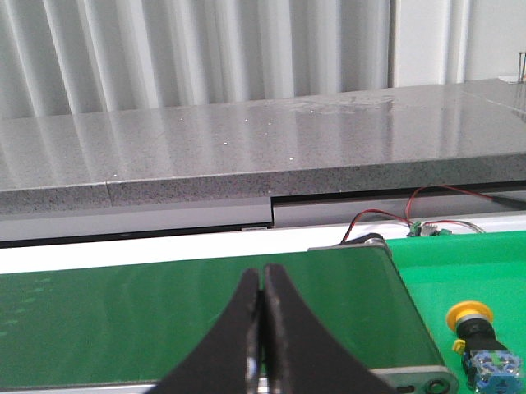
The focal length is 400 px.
- How far laterally do the gripper fingers have to travel to be aligned with the button at pixel x=480, y=341?
- right by 17cm
- Sideways and up-down adjustment to point the claw at the green belt at pixel x=165, y=321?
- left by 8cm / down by 14cm
- how far is the green belt at pixel x=165, y=321 in front of gripper along the direction its pointing
- 17cm
- Along the approach vector, what's the offset from the TCP to the button at pixel x=480, y=341?
- 17cm
- wrist camera: gripper needs up or down to point at the button at pixel x=480, y=341?
- down
